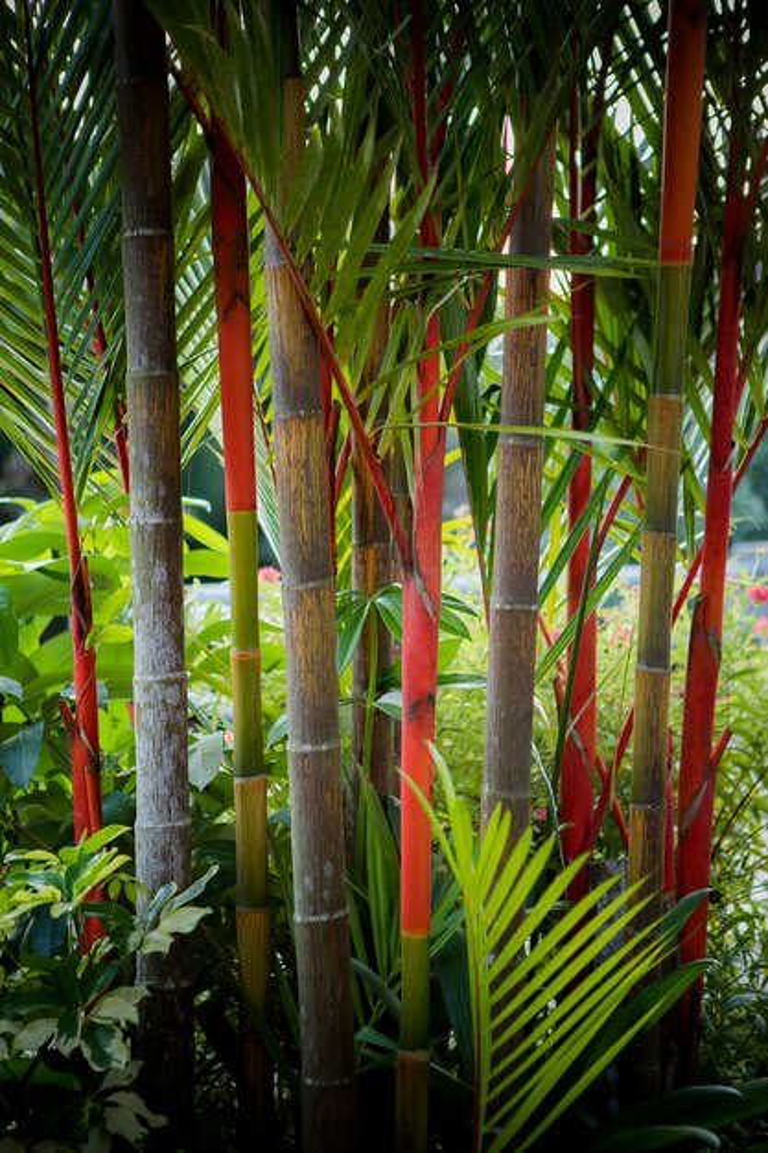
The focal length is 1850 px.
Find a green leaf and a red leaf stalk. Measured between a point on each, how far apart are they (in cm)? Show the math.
Green leaf: pixel (350, 630), depth ≈ 243.1 cm
Red leaf stalk: pixel (708, 590), depth ≈ 242.6 cm
Difference in the image plane ≈ 47.2 cm
Depth difference = 243.1 - 242.6 = 0.5 cm
Distance = √(difference in the image plane² + depth difference²) = √(47.2² + 0.5²) = 47.2 cm
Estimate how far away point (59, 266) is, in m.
2.383
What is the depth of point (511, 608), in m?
2.245
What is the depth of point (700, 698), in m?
2.455
